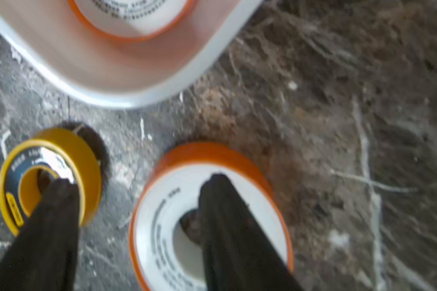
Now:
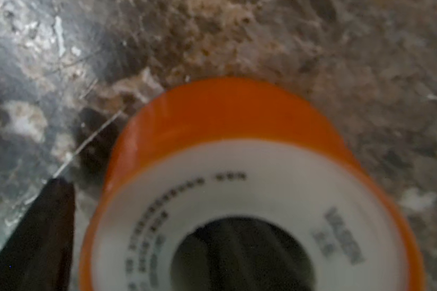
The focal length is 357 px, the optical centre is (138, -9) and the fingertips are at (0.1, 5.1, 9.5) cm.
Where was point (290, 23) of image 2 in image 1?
[253, 127]
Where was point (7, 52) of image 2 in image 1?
[117, 136]
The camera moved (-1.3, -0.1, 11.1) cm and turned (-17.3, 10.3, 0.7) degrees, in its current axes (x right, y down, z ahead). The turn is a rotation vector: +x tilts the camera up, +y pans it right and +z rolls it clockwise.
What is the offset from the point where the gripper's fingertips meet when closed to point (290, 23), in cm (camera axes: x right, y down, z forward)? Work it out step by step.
Same point in image 1: (253, 127)
Lens distortion: small
Without the rotation = (253, 127) rotated by (17.3, -10.3, -0.7) degrees = (181, 9)
Disparity in x = 181 - 290 = -109 px
Pixels from centre = 181 - 138 = 43 px
Depth = (focal length * move right - pixels from centre * move ahead) / disparity = (357 * (-1.3) - 43 * 11.1) / (-109) = (-464.1 - 477.3) / (-109) = -941.4 / (-109) = 8.6 cm
Right of the camera = (x - centre x) * depth / focal length = (290 - 138) * 8.6 / 357 = 3.7 cm
Down from the camera = (y - centre y) * depth / focal length = (23 - (-9)) * 8.6 / 357 = 0.8 cm
Offset = (right, down, depth) - fingertips = (3.7, 0.8, 8.6) - (0.1, 5.1, 9.5) = (3.6, -4.3, -0.9) cm
Between the fingers? no
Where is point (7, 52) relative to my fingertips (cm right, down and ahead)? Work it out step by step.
Same point in image 1: (117, 136)
Lens distortion: small
Without the rotation = (117, 136) rotated by (17.3, -10.3, -0.7) degrees = (56, 23)
Disparity in x = 56 - 7 = 49 px
Pixels from centre = 56 - 138 = -82 px
Depth = (focal length * move right - pixels from centre * move ahead) / disparity = (357 * (-1.3) - (-82) * 11.1) / 49 = (-464.1 - (-910.2)) / 49 = 446.1 / 49 = 9.1 cm
Right of the camera = (x - centre x) * depth / focal length = (7 - 138) * 9.1 / 357 = -3.3 cm
Down from the camera = (y - centre y) * depth / focal length = (52 - (-9)) * 9.1 / 357 = 1.6 cm
Offset = (right, down, depth) - fingertips = (-3.3, 1.6, 9.1) - (0.1, 5.1, 9.5) = (-3.4, -3.5, -0.4) cm
Between the fingers? no
